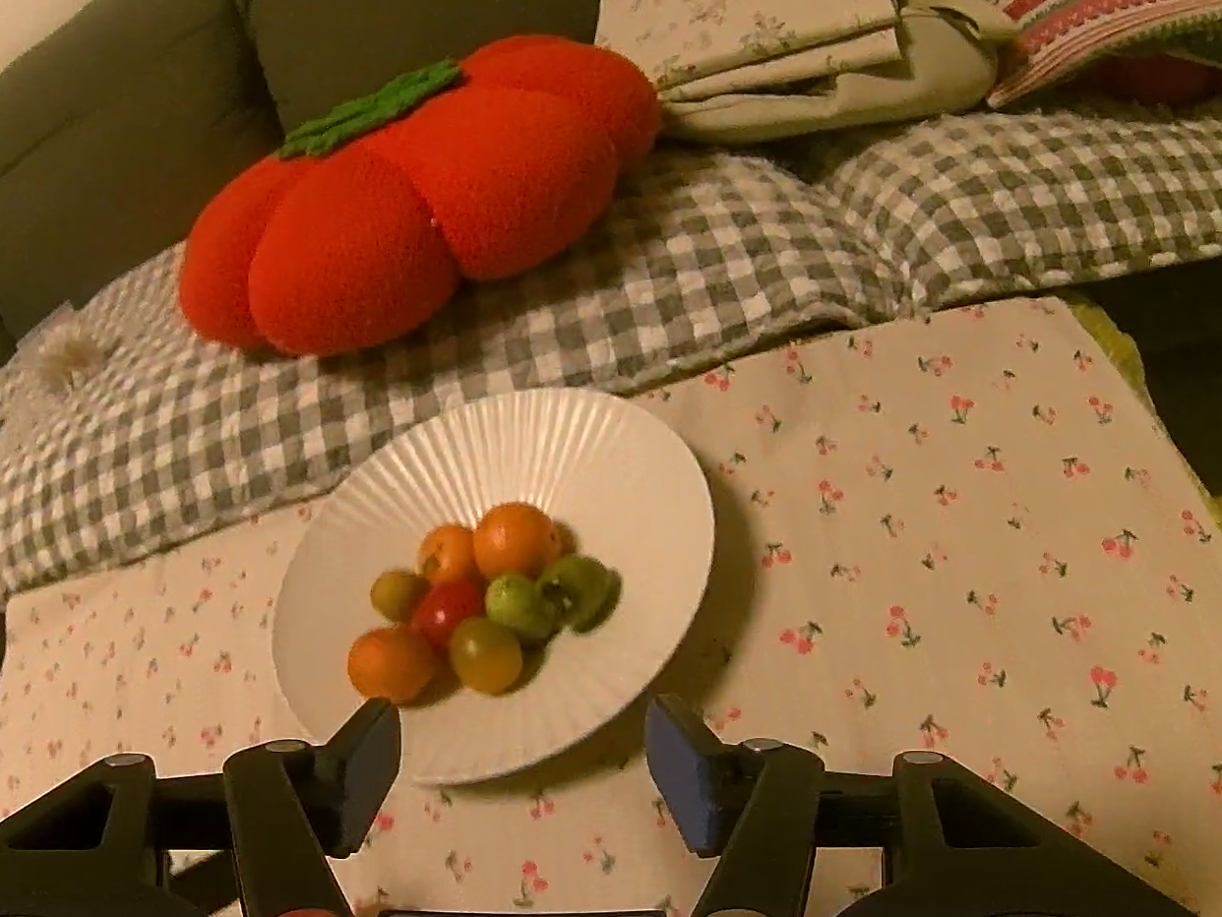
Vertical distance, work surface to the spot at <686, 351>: 0.8 inches
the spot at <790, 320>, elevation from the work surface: 1.3 inches
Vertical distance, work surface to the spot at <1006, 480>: 0.0 inches
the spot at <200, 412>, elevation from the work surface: 2.4 inches
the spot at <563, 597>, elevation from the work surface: 1.3 inches
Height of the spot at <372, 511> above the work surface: 1.1 inches
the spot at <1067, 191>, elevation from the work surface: 1.7 inches
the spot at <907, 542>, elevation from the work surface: 0.0 inches
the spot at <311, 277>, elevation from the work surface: 4.9 inches
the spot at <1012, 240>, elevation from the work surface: 1.2 inches
